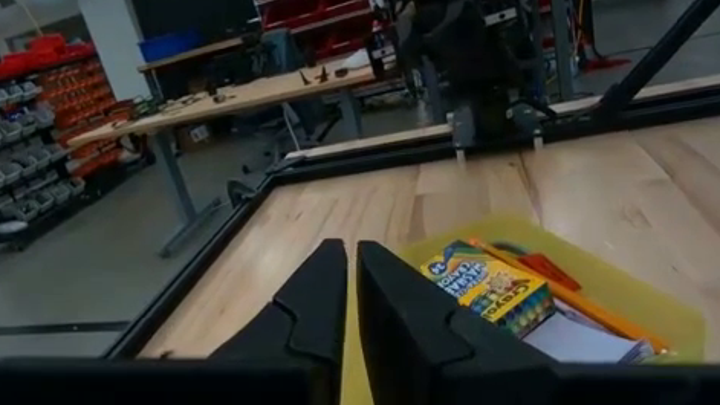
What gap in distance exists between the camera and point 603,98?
29.55 inches

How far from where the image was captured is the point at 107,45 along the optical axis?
544.1cm

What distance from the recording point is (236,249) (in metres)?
0.68

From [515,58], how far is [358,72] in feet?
6.32

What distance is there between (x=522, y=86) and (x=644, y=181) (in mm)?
230

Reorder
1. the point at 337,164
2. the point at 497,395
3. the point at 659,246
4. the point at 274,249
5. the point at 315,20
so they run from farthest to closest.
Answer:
the point at 315,20
the point at 337,164
the point at 274,249
the point at 659,246
the point at 497,395

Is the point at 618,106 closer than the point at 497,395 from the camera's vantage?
No

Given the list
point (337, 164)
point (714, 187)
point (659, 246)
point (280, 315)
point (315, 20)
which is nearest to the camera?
point (280, 315)

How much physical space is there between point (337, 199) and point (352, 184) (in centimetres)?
5.3

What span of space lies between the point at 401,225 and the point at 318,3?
3.98 meters

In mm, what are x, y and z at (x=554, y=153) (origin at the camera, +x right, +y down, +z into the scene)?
(270, -69, 717)

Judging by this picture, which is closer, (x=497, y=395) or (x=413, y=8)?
(x=497, y=395)

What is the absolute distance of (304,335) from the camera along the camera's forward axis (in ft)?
0.21

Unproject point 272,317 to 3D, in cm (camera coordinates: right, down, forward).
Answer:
(-1.3, 1.6, 7.1)

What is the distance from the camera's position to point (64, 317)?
8.572 feet

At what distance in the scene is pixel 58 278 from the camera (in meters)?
3.11

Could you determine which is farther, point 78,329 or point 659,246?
point 78,329

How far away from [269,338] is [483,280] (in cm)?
36.0

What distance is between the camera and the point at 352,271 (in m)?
0.53

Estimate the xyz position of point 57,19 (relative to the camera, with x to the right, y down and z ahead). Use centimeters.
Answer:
(-360.9, -218.7, 547.3)

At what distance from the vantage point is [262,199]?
83.0cm

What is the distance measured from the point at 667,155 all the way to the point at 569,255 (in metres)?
0.30

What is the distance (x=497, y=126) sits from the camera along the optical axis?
0.76 metres
